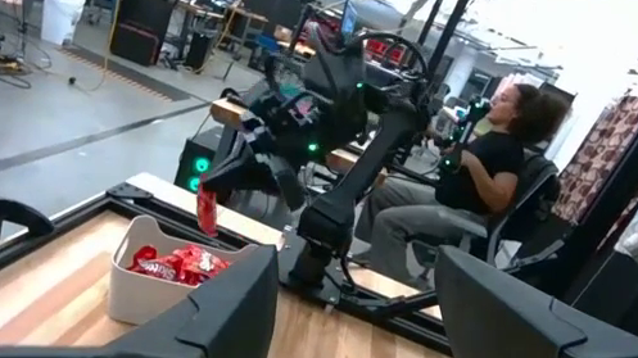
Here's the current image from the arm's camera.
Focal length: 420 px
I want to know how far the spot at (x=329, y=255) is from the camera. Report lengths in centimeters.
69.4 cm
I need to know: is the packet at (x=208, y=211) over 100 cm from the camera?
no
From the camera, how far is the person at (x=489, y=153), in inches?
76.6 in
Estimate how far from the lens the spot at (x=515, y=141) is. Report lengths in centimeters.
195.0 cm
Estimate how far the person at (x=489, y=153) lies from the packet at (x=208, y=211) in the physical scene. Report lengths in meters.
1.724 m
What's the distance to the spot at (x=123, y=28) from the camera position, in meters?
4.964 m
